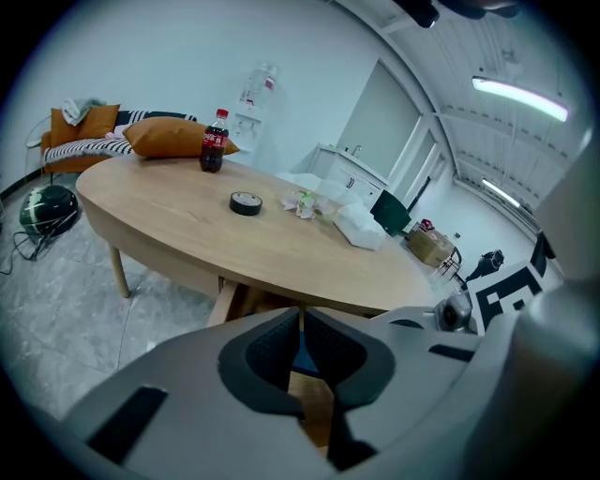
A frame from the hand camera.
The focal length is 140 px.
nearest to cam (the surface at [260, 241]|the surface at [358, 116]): surface at [260, 241]
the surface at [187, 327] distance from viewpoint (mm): 348
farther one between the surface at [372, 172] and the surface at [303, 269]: surface at [372, 172]
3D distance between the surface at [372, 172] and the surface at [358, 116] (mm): 894
